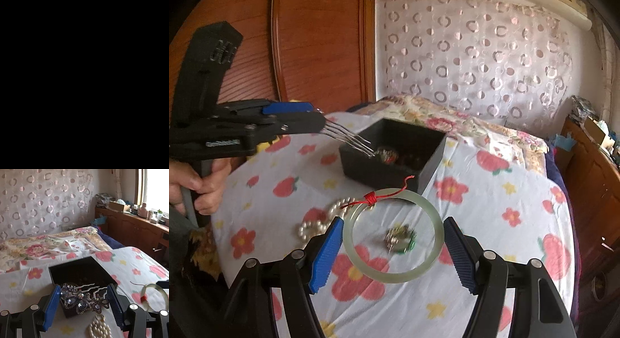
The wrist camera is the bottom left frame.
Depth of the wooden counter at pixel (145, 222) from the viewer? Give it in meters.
Approximately 1.235 m.
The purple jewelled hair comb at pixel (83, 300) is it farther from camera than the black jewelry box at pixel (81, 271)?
nope
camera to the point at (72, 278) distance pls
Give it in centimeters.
It's roughly 30.1 cm from the lens.
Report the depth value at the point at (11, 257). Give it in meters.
Somewhere near 0.847 m.
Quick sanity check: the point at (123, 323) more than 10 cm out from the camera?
nope
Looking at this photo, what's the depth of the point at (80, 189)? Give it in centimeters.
Its depth is about 182.3 cm.
